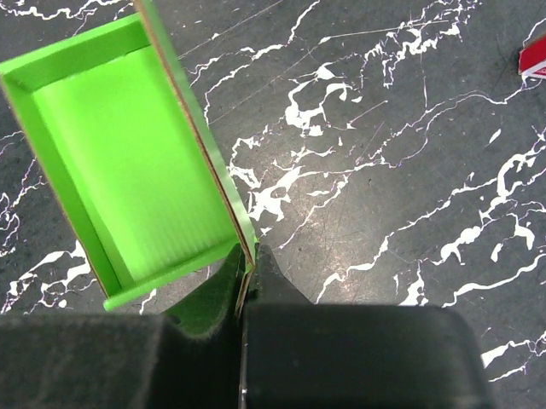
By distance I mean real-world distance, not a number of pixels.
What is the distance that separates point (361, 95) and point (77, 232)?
17.1 cm

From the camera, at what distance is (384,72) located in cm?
21.6

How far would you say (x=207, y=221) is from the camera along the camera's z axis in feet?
0.66

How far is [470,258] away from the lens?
0.716 ft

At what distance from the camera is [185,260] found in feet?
0.66

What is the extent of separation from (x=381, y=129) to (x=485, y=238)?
0.09 metres

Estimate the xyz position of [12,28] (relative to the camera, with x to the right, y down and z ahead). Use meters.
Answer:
(-0.147, -0.099, 0.206)

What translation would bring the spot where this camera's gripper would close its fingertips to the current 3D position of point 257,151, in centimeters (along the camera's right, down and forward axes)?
(0.0, -5.0, 6.3)

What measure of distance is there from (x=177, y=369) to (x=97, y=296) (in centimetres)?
19.1

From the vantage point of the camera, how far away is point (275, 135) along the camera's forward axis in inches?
8.38

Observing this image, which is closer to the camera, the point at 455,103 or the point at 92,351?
the point at 92,351

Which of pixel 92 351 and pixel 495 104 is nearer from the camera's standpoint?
pixel 92 351

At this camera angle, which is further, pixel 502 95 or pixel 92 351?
pixel 502 95

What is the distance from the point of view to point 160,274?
18.9 centimetres

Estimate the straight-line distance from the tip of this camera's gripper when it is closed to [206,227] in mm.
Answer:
60

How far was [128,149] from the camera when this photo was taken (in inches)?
7.84

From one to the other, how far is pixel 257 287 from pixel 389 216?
143 millimetres

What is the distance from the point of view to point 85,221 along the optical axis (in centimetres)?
19.2

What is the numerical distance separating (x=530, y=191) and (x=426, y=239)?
0.07 meters

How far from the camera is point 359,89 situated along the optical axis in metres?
0.22

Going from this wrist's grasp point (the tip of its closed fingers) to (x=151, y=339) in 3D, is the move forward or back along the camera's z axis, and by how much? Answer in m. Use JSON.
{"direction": "back", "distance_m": 0.116}

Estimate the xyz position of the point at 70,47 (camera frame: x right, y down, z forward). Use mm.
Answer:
(-97, -75, 175)

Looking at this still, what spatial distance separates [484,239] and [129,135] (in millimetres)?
212

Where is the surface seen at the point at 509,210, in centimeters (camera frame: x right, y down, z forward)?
(14.1, 0.3, 22.0)

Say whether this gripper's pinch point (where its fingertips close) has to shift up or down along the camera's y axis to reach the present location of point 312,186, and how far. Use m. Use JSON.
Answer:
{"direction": "up", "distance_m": 0.030}
